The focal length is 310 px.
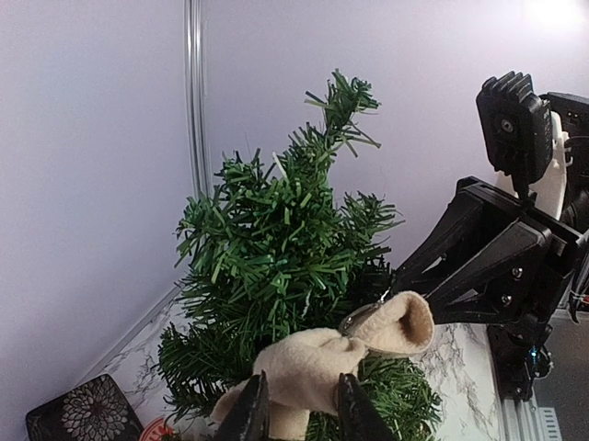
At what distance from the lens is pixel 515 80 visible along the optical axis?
0.112 meters

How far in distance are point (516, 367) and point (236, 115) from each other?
31.88 inches

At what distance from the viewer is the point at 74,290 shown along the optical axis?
0.443m

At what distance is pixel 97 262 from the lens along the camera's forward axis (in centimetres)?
49.5

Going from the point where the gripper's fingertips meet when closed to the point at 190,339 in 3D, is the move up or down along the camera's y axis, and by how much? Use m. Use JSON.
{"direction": "down", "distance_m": 0.028}

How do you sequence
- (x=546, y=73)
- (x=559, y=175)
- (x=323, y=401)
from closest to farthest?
(x=323, y=401) → (x=559, y=175) → (x=546, y=73)

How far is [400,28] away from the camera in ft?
1.656

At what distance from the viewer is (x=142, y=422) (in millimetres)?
383

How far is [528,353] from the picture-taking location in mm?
431

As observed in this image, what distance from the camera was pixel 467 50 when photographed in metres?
0.481

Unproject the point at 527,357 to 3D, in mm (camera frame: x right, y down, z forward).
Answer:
(426, 246, 438)

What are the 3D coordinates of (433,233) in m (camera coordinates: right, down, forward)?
(0.078, 0.004, 0.170)

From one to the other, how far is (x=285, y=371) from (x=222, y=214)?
0.069 meters

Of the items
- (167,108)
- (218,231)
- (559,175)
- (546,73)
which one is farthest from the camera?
(167,108)

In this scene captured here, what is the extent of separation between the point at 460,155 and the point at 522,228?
0.506 m

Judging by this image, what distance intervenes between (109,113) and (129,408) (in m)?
0.511

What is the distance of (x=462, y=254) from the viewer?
0.582ft

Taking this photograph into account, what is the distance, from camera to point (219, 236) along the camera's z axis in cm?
12.8

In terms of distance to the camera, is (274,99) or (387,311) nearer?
(387,311)

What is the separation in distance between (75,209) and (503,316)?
23.08 inches

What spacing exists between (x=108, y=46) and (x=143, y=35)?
0.317ft

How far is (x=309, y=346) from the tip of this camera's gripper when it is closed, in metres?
0.017

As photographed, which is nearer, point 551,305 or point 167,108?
point 551,305

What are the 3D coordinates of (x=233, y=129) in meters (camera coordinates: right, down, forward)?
(-0.161, -0.234, 0.708)

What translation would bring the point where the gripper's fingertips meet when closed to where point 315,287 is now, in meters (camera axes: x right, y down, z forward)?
(0.006, -0.023, 0.057)

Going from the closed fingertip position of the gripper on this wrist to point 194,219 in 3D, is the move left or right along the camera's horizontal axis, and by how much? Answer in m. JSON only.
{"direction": "left", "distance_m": 0.047}

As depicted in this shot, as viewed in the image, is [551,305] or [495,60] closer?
[551,305]
